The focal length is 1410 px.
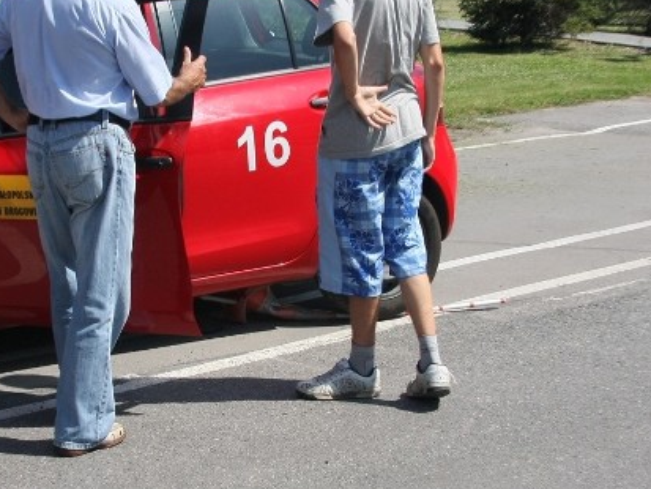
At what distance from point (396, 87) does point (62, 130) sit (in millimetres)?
1417

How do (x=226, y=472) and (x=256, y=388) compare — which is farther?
(x=256, y=388)

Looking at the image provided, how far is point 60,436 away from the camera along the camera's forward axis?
5162mm

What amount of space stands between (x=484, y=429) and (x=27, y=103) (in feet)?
7.10

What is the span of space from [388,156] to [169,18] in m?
1.23

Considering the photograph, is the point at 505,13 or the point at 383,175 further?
the point at 505,13

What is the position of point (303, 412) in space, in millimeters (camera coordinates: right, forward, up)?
(-90, 5762, -686)

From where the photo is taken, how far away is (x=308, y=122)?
21.5 feet

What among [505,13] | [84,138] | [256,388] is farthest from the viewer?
[505,13]

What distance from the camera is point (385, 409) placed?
19.1 feet

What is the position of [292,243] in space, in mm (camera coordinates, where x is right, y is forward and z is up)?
(-154, 6566, 3)

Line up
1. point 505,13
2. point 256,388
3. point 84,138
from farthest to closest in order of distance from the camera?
point 505,13
point 256,388
point 84,138

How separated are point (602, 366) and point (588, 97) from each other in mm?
10964

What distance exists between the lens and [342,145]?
5.67 meters

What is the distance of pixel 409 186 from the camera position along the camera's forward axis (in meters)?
5.82

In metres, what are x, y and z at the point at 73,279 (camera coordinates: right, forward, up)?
(-0.95, 5.27, -0.13)

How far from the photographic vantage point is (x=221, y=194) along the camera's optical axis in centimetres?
624

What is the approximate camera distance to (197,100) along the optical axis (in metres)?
6.22

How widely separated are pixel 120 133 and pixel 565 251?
170 inches

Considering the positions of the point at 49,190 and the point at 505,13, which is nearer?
the point at 49,190

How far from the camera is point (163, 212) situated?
5.64m

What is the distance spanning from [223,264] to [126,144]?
50.0 inches

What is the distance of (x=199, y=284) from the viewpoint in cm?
628
